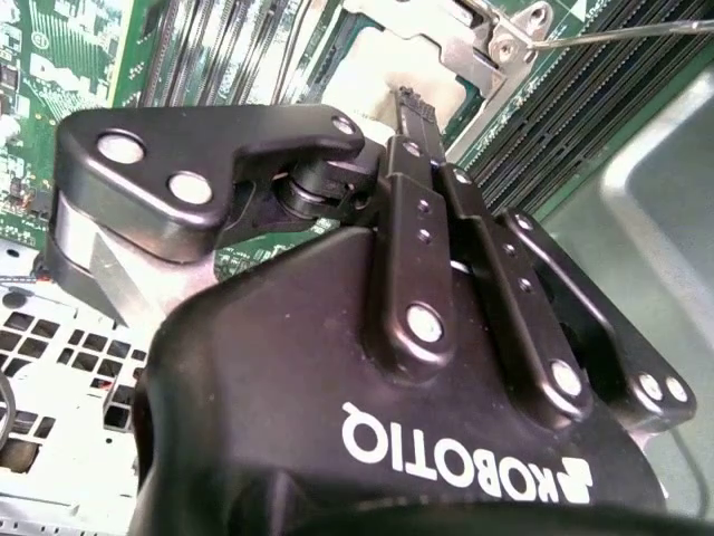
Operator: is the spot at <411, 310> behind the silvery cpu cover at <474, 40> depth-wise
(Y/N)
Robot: N.
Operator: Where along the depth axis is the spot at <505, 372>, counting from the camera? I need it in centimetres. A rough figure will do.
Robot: ~7 centimeters.
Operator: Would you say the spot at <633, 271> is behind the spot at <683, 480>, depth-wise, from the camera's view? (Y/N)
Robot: Y.
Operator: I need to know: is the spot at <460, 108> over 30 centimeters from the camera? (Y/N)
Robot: N.
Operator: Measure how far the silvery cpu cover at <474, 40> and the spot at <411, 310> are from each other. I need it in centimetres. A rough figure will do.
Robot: ~11 centimeters.
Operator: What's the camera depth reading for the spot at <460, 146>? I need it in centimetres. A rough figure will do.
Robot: ~17 centimeters.
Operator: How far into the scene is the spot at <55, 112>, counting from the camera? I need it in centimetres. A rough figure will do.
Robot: ~16 centimeters.
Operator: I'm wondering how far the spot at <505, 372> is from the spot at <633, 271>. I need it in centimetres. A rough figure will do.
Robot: ~11 centimeters.
